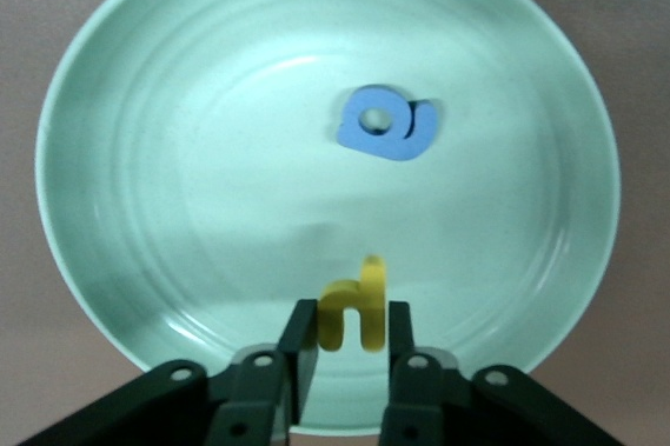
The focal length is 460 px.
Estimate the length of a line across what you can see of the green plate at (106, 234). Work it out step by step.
Real size ≈ 18.7 cm
Opposite edges: (37, 143), (616, 151)
Size in the image = √((616 - 37)² + (151 - 143)²) = 579 px
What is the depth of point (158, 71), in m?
0.154
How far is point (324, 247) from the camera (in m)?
0.187
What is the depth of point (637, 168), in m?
0.182
